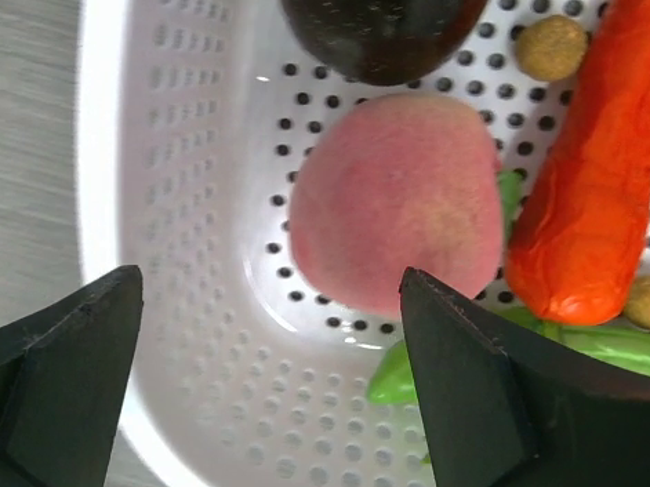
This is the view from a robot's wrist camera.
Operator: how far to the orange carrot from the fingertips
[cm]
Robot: ~10.4cm.
